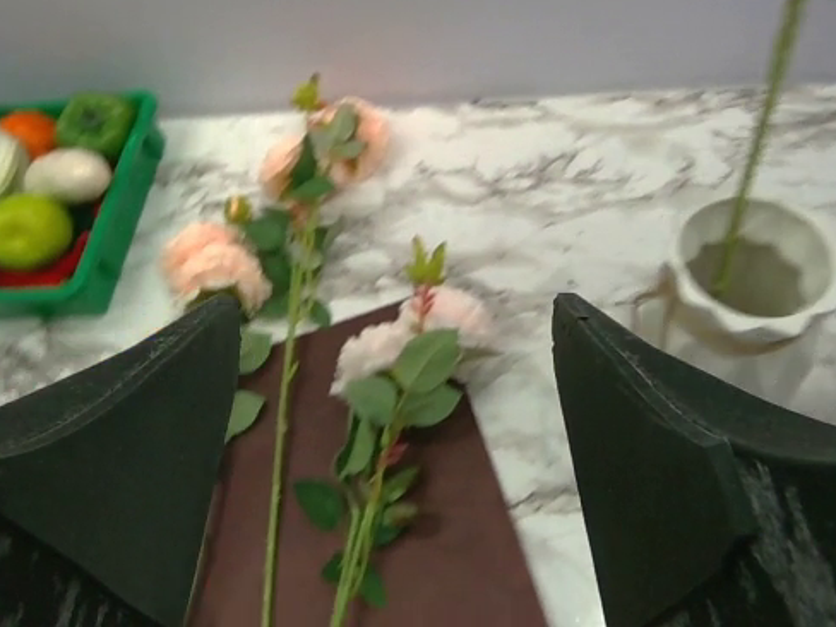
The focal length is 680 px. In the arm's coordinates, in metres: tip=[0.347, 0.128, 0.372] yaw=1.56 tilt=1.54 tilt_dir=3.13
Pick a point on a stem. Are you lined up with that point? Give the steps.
Stem: pixel (297, 302)
Spot straight below the gripper: (508, 592)
Gap right in the picture ~ -0.155 m
Gap up in the picture ~ 0.219 m
Picture right, in the arm's axes = (cos(yaw), sin(yaw)) = (cos(1.56), sin(1.56)) = (0.011, 1.000)
Picture up, in the arm's axes = (-sin(yaw), cos(yaw)) = (-1.000, 0.011)
Move = gap right * picture right + gap up * picture up = -0.155 * (0.011, 1.000) + 0.219 * (-1.000, 0.011) = (-0.221, -0.153) m
Goal = tip + move = (0.347, 0.128) + (-0.221, -0.153) = (0.126, -0.025) m
Distance to move = sqrt((-0.221)**2 + (-0.153)**2) = 0.269 m
Lined up (within 0.02 m)? 0.269 >= 0.02, so no
